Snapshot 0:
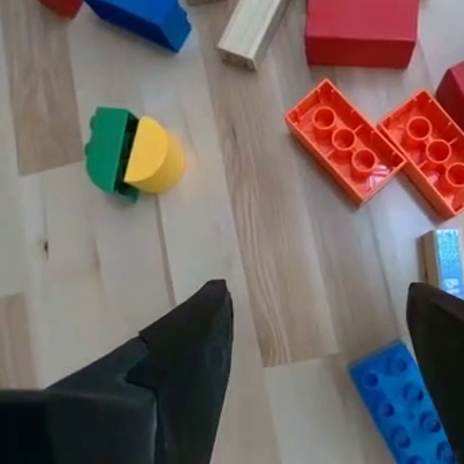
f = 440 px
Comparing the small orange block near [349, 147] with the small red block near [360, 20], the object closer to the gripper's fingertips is the small orange block.
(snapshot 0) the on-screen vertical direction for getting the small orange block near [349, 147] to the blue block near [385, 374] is down
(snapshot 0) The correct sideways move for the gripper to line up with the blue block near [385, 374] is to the right.
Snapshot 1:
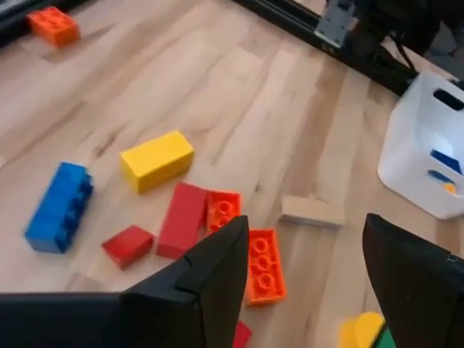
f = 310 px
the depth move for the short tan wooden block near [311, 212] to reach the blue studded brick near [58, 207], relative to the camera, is closer
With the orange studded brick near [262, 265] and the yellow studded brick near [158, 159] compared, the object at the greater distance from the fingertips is the yellow studded brick.
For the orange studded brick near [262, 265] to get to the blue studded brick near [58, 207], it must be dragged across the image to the left.
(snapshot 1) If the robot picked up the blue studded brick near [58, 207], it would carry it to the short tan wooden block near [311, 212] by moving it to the right in the frame.
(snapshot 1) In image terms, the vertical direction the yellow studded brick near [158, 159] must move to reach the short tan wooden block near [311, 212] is down.
